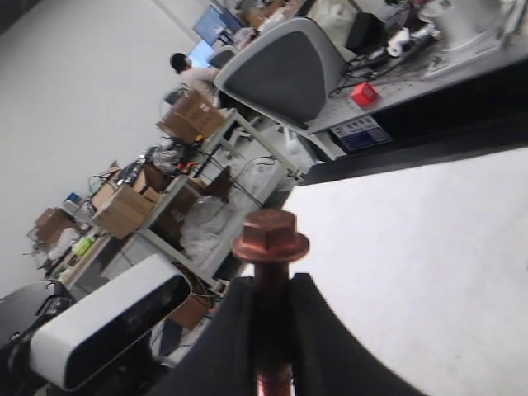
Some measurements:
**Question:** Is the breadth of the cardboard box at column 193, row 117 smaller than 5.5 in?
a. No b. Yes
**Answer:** a

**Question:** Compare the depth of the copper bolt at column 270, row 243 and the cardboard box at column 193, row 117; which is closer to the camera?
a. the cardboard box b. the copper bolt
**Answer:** b

